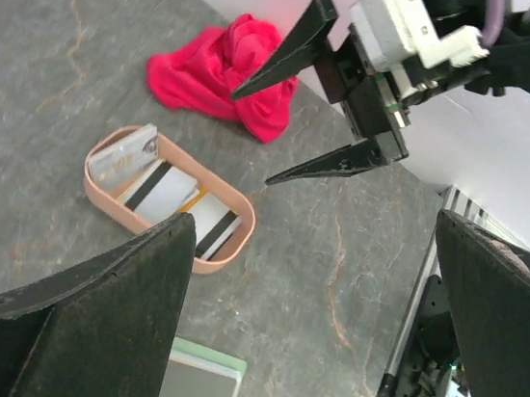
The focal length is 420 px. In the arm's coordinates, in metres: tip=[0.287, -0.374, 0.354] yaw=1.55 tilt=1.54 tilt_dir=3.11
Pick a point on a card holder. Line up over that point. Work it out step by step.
Card holder: pixel (172, 153)
Where the gripper would land: (156, 385)
Offset right in the image: about -0.041 m (as if seen from straight overhead; perspective puts the point's pixel right of the landing spot)
Offset up in the image: about 0.242 m
Image right, in the arm's axes = (cos(yaw), sin(yaw)) = (cos(1.55), sin(1.55)) = (0.021, 1.000)
Image up, in the arm's axes = (-sin(yaw), cos(yaw)) = (-1.000, 0.021)
Move = offset right * image right + offset up * image up = -0.041 * (0.021, 1.000) + 0.242 * (-1.000, 0.021) = (-0.243, -0.036) m
New position = tip + move = (0.287, -0.374) + (-0.243, -0.036) = (0.044, -0.410) m
Distance to move = sqrt((-0.243)^2 + (-0.036)^2) = 0.246 m
Lined up before moving (within 0.02 m)? 0.246 >= 0.02, so no
